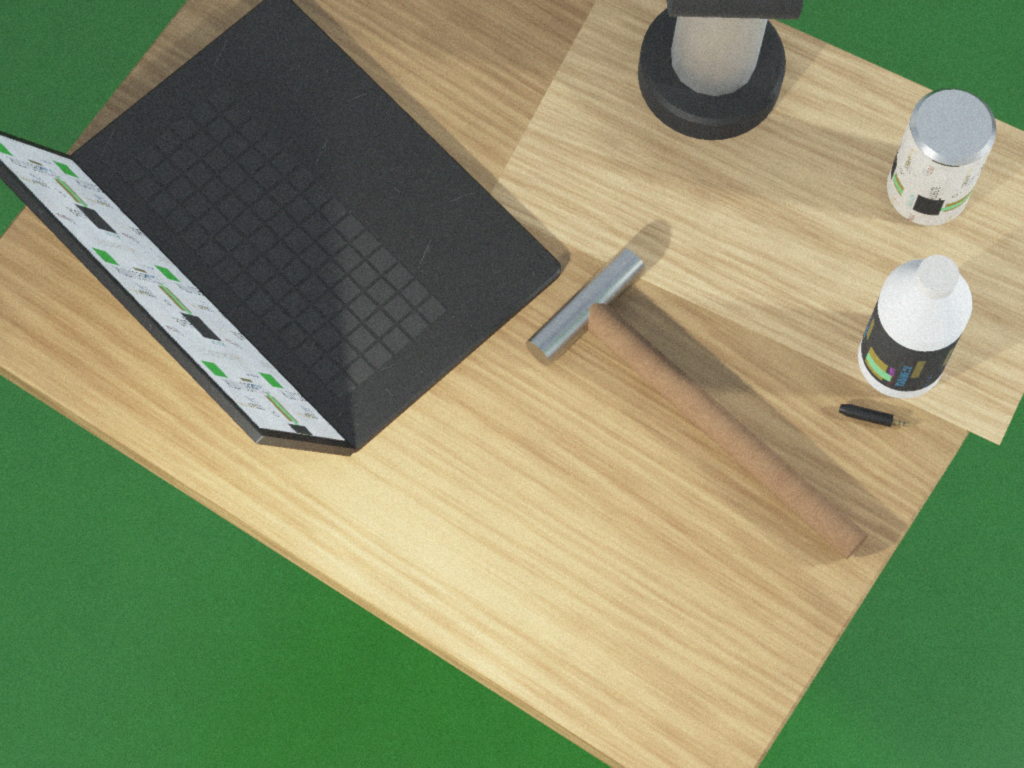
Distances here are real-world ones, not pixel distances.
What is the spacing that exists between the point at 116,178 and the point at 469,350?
12.34 inches

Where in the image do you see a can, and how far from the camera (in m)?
(941, 156), 2.187 m

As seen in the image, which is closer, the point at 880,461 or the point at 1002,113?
the point at 880,461

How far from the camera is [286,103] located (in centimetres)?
230.4

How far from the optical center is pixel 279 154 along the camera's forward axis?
2288mm

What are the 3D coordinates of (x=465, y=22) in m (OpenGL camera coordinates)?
(-0.038, 0.295, -2.349)

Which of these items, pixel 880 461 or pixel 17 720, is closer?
pixel 880 461

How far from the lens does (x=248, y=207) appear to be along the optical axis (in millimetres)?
2271

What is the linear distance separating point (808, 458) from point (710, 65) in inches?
12.43

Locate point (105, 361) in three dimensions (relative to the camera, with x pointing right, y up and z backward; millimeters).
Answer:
(-315, 17, -2234)

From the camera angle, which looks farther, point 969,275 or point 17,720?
point 17,720

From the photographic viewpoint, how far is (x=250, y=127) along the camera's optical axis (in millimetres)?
2294

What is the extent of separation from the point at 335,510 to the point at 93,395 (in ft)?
0.687

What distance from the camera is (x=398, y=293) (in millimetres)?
2250

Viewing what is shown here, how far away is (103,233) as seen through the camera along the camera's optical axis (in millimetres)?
2140

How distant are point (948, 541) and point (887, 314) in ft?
3.356

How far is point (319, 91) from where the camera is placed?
2309mm

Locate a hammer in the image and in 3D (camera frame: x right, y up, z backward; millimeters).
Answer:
[686,395], at (134, -9, -2214)

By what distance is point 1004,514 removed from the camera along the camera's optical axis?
3134mm
